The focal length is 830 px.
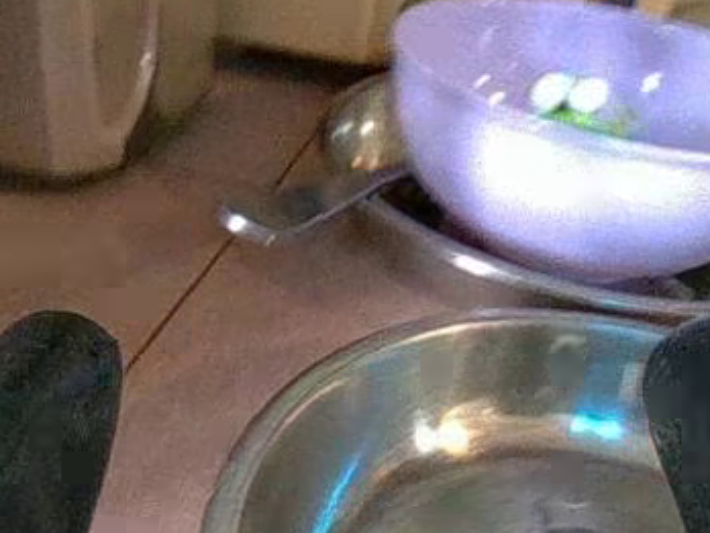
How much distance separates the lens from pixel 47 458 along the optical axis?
7.3 cm

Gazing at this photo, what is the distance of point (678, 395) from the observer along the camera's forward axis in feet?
0.311

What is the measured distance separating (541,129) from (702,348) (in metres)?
0.126

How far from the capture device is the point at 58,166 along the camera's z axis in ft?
0.889

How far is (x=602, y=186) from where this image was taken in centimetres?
21.3

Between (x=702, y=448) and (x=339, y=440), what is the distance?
0.312 feet

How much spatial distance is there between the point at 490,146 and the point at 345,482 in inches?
3.95

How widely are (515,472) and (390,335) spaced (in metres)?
0.044

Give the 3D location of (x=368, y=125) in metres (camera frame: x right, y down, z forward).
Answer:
(0.004, -0.047, 0.280)

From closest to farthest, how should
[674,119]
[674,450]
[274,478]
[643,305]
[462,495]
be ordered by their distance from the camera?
[674,450] < [274,478] < [462,495] < [643,305] < [674,119]

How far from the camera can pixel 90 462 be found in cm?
8.4

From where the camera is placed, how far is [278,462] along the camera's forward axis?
157mm

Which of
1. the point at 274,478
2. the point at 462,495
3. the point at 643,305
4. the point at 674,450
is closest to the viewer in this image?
the point at 674,450

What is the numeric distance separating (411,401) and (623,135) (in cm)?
16.6

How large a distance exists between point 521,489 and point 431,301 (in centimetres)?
7.5

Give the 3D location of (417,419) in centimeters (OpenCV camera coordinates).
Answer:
(1.4, 3.5, 18.6)

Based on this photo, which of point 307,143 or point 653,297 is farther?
point 307,143

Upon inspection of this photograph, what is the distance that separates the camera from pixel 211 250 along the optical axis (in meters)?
0.267

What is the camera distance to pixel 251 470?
0.491ft

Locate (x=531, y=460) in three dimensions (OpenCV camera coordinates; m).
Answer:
(0.042, 0.046, 0.192)

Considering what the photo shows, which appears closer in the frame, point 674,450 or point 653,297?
point 674,450

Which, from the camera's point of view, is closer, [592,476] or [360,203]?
[592,476]

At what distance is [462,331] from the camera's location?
0.607 feet
